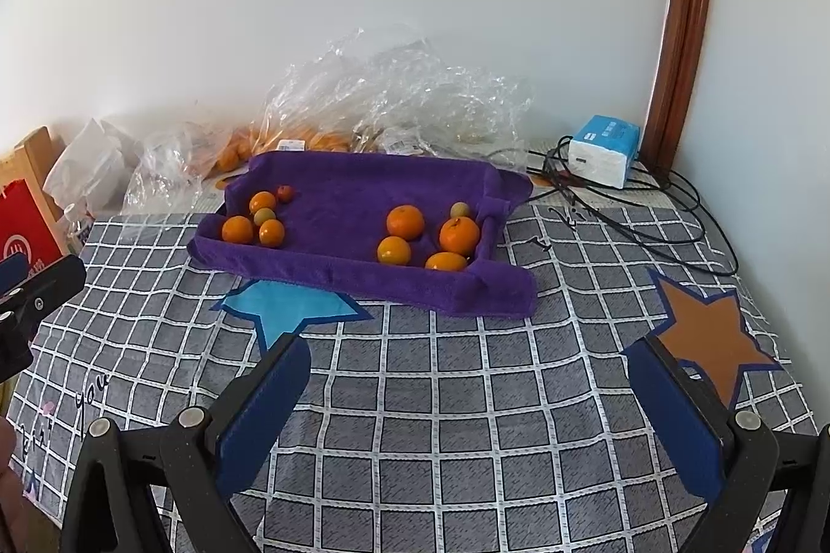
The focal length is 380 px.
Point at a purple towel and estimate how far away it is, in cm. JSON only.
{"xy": [333, 219], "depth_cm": 43.9}
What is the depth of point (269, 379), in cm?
7.8
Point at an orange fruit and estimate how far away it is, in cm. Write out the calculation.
Pixel: (405, 222)
Opposite edges: (386, 222), (424, 222)
Apparent size = 424 − 386 = 38 px
Real size ≈ 4.1 cm
Distance = focal length × real size / apparent size = 380 × 4.1 / 38 = 41.0 cm
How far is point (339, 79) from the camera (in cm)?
53.7
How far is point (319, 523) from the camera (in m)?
0.186
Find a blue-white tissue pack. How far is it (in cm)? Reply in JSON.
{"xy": [604, 147], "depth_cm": 50.5}
